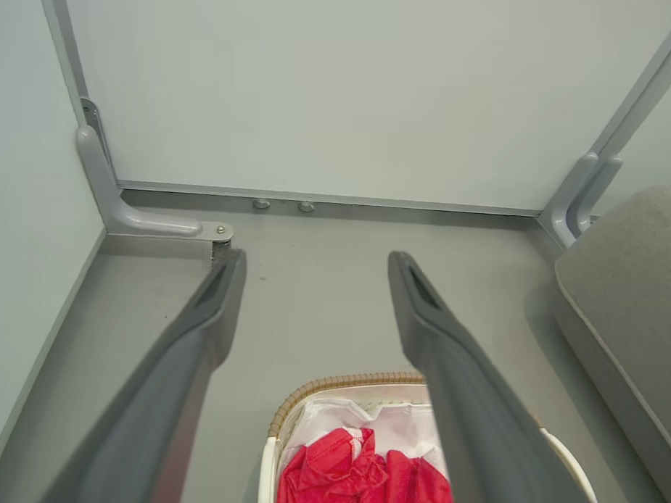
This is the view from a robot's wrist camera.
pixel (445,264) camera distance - 78.5 cm
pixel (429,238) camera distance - 83.9 cm
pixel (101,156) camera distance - 48.1 cm
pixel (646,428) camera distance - 49.2 cm
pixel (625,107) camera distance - 70.1 cm
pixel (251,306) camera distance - 60.7 cm
